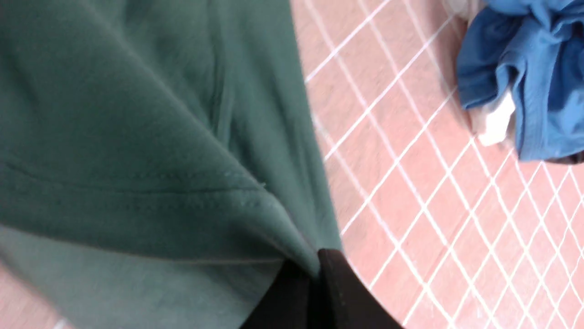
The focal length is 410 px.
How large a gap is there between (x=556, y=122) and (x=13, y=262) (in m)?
0.381

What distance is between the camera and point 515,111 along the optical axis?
0.332 m

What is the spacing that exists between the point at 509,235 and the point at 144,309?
0.347 m

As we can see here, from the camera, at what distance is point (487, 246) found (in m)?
0.389

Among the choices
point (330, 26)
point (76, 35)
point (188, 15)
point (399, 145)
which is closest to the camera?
point (76, 35)

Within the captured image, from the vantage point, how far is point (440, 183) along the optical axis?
34.9 centimetres

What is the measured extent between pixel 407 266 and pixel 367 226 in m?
0.056

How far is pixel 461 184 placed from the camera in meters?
0.365

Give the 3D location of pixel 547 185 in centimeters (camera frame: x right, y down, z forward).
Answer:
(26.6, 1.5, 44.9)

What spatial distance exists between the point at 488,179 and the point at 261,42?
25.8 cm

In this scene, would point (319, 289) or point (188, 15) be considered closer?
point (319, 289)

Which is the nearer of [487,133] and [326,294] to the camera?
[326,294]

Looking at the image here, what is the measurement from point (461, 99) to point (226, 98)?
201 mm

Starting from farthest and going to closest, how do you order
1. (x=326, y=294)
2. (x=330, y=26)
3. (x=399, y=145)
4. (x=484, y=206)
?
(x=484, y=206)
(x=399, y=145)
(x=330, y=26)
(x=326, y=294)

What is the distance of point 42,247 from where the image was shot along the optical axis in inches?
7.34

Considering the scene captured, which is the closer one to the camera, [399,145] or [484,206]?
[399,145]

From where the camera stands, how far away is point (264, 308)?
0.271 ft

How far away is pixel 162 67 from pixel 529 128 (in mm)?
287

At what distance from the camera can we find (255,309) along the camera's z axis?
0.083 meters

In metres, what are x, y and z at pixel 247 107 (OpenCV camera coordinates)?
(-0.031, -0.038, 0.242)

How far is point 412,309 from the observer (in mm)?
334

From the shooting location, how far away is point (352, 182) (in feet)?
0.967

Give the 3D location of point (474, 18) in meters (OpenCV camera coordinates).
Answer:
(0.136, -0.119, 0.325)
